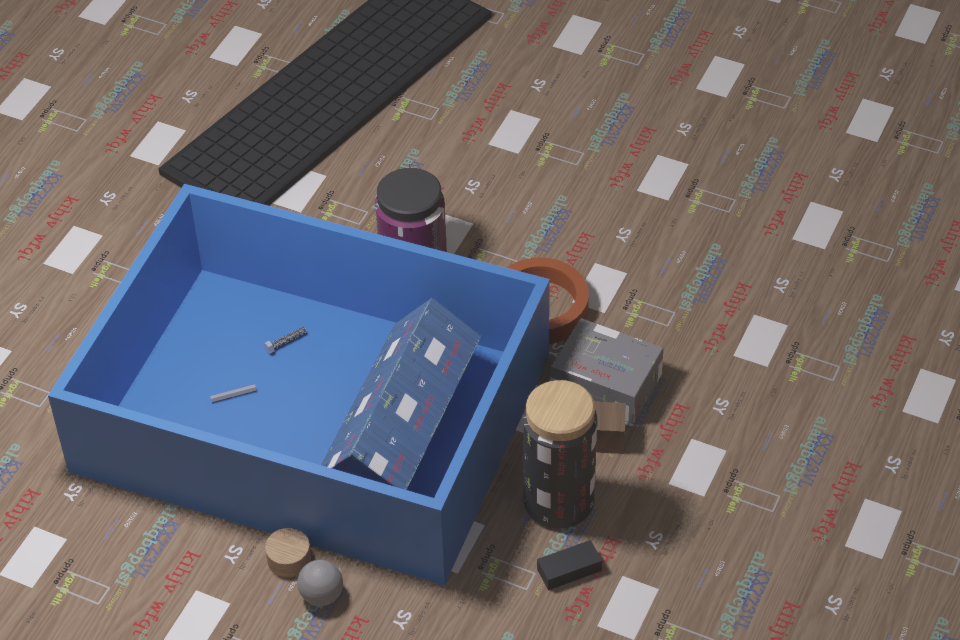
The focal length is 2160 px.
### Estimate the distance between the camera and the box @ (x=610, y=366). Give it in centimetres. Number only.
216

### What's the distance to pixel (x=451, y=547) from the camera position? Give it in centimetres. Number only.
203

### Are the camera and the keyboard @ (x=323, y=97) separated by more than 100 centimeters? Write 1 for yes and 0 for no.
1

